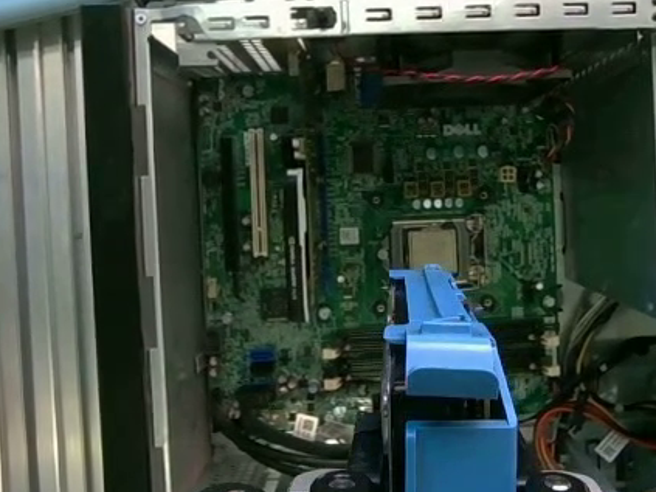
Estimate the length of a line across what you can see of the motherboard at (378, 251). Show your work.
Real size ≈ 24.4 cm
Edge pixels: (203, 260), (558, 243)
Size in pixels = sqrt((558 - 203)^2 + (260 - 243)^2) = 355 px
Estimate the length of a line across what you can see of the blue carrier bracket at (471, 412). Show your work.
Real size ≈ 2.0 cm
Edge pixels: (406, 419), (513, 409)
Size in pixels = sqrt((513 - 406)^2 + (419 - 409)^2) = 107 px
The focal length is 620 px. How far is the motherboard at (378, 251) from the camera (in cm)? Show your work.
Distance = focal length * real size / size in pixels = 620 * 24.4 / 355 = 42.6 cm
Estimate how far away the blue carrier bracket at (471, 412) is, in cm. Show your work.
Distance = focal length * real size / size in pixels = 620 * 2.0 / 107 = 11.6 cm
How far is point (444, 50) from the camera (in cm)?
28.4
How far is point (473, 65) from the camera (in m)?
0.282
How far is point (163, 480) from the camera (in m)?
0.270
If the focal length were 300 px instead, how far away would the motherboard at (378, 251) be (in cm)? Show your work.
Distance = focal length * real size / size in pixels = 300 * 24.4 / 355 = 20.6 cm
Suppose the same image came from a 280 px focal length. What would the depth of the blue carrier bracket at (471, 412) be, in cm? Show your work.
Distance = focal length * real size / size in pixels = 280 * 2.0 / 107 = 5.2 cm
